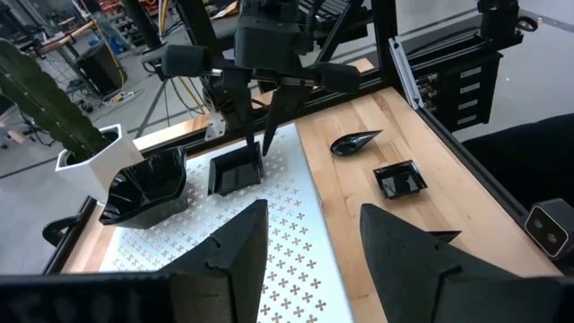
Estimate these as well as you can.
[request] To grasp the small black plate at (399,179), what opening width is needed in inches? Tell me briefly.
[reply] Just about 2.3 inches.
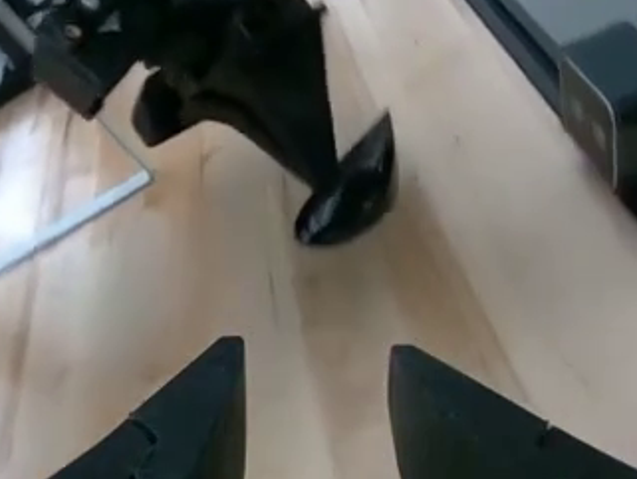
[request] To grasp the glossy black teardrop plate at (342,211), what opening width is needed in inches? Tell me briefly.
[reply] Just about 1.1 inches.
